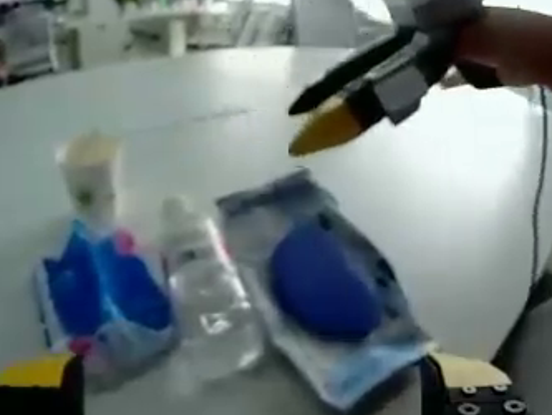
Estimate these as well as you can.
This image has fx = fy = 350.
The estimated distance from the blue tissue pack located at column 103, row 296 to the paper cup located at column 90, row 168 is 13.7 centimeters.
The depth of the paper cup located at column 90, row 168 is 29.3 centimeters.
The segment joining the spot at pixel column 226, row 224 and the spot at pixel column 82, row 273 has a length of 13.2 centimeters.
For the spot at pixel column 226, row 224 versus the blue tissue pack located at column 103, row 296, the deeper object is the spot at pixel column 226, row 224.
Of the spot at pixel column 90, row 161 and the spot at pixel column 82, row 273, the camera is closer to the spot at pixel column 82, row 273.
